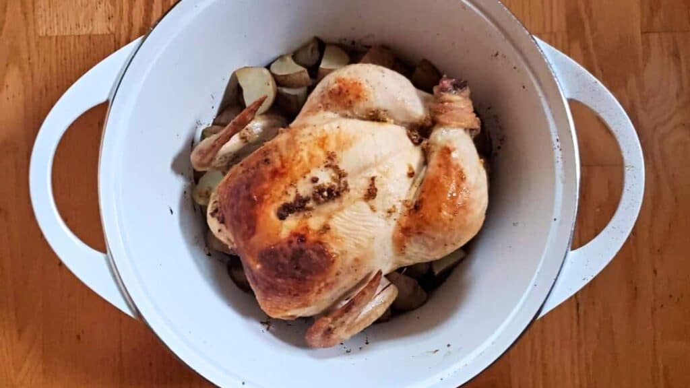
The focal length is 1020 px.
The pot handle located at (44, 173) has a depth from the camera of 582 millimeters.
